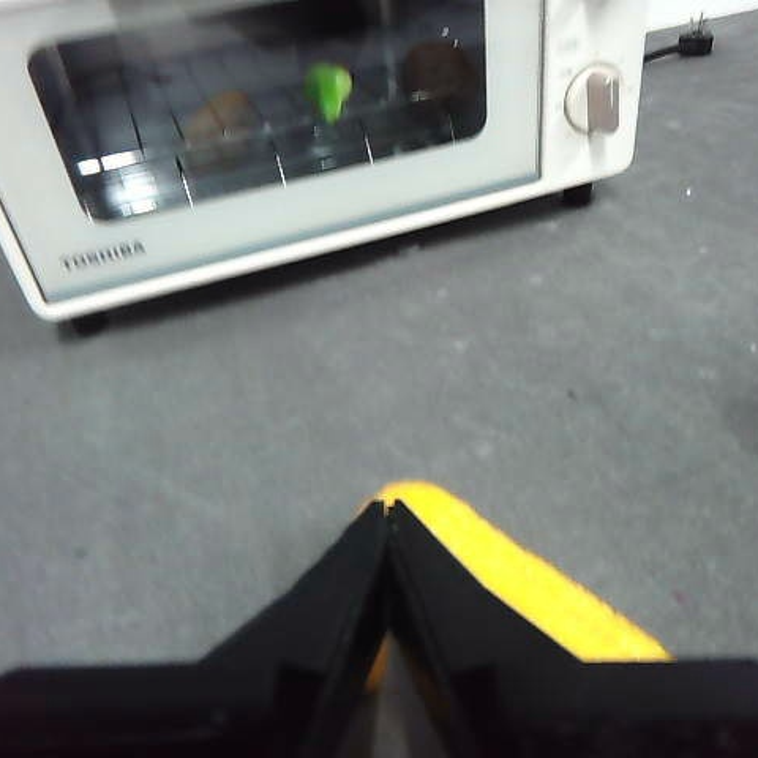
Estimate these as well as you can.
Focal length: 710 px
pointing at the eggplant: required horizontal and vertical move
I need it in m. left: 0.030 m / up: 0.083 m
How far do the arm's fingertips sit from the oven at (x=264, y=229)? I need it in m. 0.304 m
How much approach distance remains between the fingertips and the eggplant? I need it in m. 0.301 m
